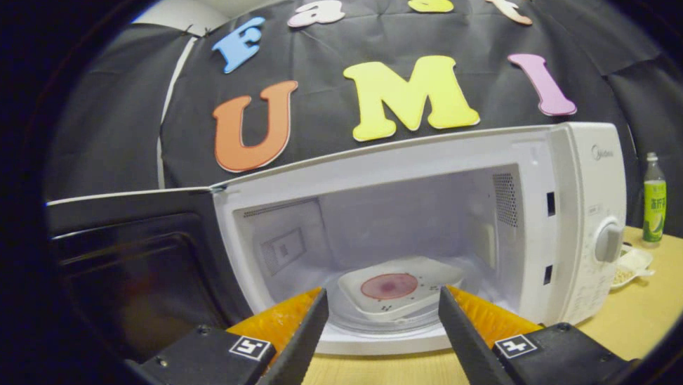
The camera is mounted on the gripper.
[request] What's the distance to the spot at (288, 364) from the camera position? No need to be exact.
[reply] 63 millimeters
[request] Can you tell how far the spot at (432, 51) is from the camera? No need to be exact.
[reply] 529 millimeters
[request] The spot at (497, 287): how much farther than the spot at (272, 358)? No need to be exact.
[reply] 145 millimeters
[request] How far back from the lens is the spot at (535, 249)? No need to be exact.
[reply] 136 millimeters
[request] Is the spot at (252, 149) more distant from the camera than 420 millimeters?
[reply] Yes
[request] Measure how far the spot at (497, 287) and the spot at (272, 358) are from each other. No need to be exact.
[reply] 274 millimeters
